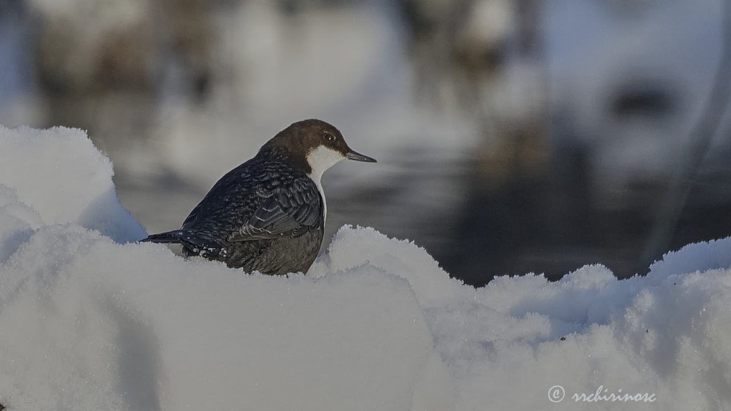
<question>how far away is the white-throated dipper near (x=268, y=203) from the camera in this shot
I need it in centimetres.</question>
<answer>approximately 67cm</answer>
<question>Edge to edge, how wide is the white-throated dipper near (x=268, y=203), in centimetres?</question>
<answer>approximately 7cm</answer>
